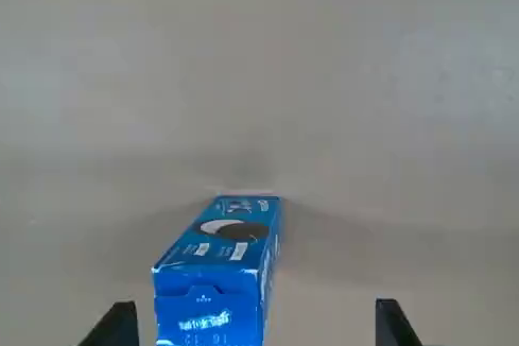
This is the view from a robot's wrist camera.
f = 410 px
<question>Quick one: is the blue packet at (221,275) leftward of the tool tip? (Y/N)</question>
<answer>Y</answer>
